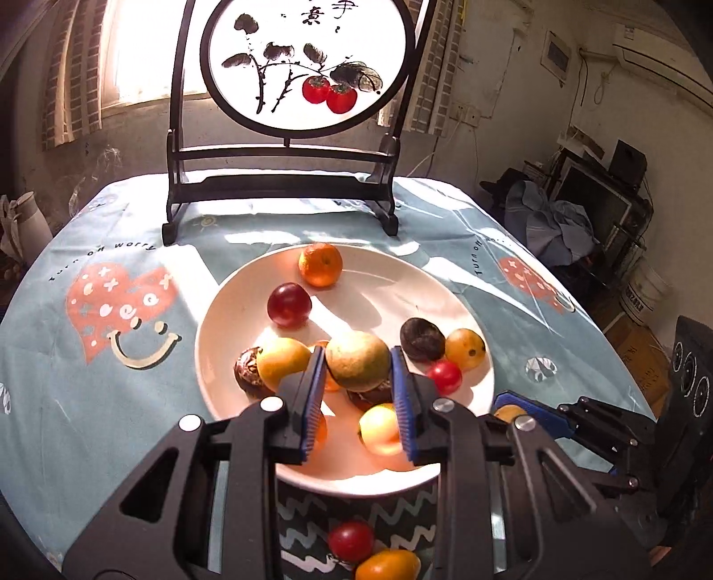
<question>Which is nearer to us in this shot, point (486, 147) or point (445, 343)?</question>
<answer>Point (445, 343).</answer>
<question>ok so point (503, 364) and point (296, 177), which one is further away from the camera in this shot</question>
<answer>Point (296, 177).</answer>
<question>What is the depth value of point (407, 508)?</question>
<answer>Approx. 14.5 centimetres.</answer>
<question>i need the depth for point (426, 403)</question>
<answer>Approx. 8.4 centimetres.</answer>
